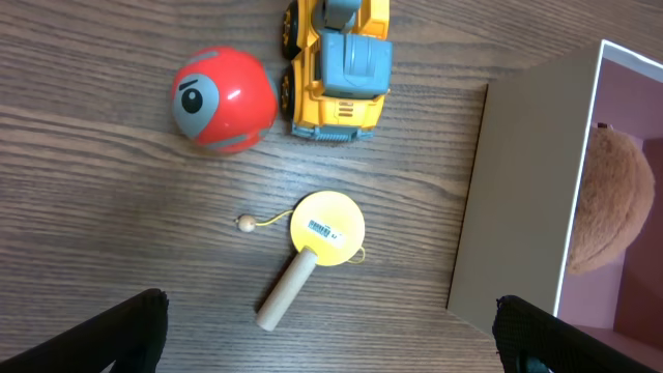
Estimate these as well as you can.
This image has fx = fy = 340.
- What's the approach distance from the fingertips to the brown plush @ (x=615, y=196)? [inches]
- 4.4 inches more.
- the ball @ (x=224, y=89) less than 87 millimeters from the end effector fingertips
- no
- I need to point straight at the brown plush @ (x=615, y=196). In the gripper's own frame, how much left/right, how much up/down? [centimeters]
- It's 17.4 centimeters to the right and 2.2 centimeters down in the gripper's frame.
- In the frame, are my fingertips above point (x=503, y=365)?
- Yes.
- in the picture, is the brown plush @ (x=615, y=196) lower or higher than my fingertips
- The brown plush @ (x=615, y=196) is higher in the picture.
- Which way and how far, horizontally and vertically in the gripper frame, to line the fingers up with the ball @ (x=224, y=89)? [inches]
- Aligning the claw with the ball @ (x=224, y=89) in the tool frame takes 2.1 inches to the left and 1.7 inches up.
